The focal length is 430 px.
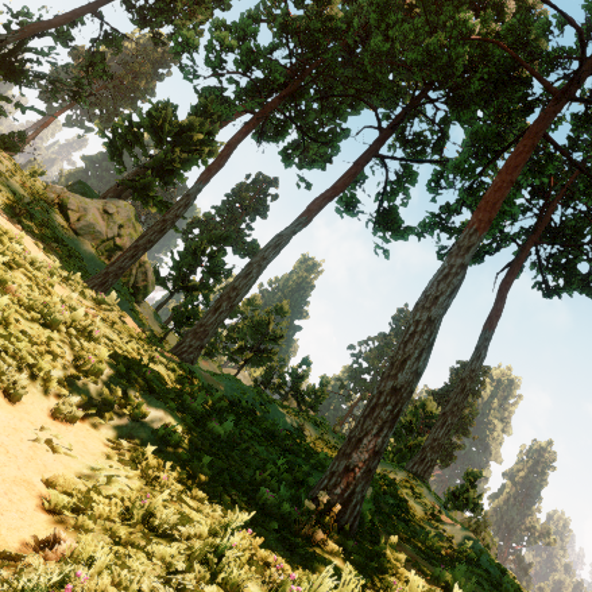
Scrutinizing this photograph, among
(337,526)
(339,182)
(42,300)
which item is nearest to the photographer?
(337,526)

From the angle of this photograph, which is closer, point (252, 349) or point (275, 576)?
point (275, 576)

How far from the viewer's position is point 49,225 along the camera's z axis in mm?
19548

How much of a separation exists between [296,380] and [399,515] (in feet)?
105

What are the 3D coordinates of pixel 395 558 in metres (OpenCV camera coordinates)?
(1.79, 4.52, 7.83)

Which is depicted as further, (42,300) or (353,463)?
(42,300)

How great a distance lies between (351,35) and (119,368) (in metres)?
15.8

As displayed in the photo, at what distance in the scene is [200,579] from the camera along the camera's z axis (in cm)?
467

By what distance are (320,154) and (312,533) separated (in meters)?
41.0

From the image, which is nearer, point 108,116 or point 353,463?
point 353,463

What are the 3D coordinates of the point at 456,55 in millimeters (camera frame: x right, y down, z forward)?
(6384, -9539, 15673)

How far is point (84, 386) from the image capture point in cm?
853

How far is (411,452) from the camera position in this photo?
37.0 meters

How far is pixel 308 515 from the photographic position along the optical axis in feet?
24.4

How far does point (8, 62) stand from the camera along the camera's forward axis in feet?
99.4

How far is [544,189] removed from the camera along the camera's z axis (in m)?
23.8

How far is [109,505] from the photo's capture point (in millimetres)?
5481

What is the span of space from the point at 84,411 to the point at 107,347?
2269 mm

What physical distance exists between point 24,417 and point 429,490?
617 inches

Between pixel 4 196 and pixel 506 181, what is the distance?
18187 millimetres

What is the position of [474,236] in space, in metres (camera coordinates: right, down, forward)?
(4.63, -1.55, 10.62)

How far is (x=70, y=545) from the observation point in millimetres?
4596

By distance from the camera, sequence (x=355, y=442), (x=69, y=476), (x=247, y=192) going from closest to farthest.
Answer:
(x=69, y=476)
(x=355, y=442)
(x=247, y=192)
